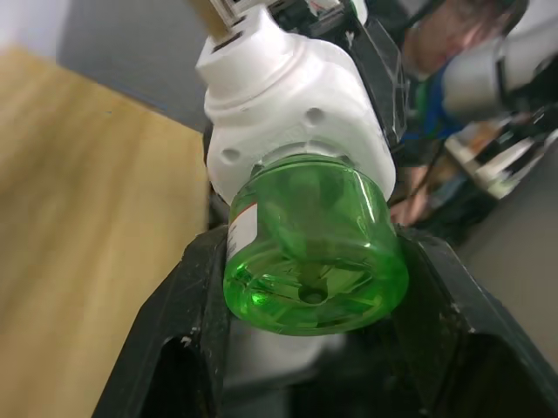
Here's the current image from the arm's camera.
Query: Is the spot at 330,158 or the spot at 433,109 the nearer one?
A: the spot at 433,109 B: the spot at 330,158
Result: B
Query: Is the spot at 134,219 further back in the scene than the spot at 5,235?
A: No B: Yes
Result: B
Query: Tell me how far into the scene the spot at 89,278 sits, measured from the camera.
A: 542 mm B: 294 mm
Result: B
Query: closer to camera: the spot at 57,270 or the spot at 166,131?
A: the spot at 57,270 B: the spot at 166,131
Result: A
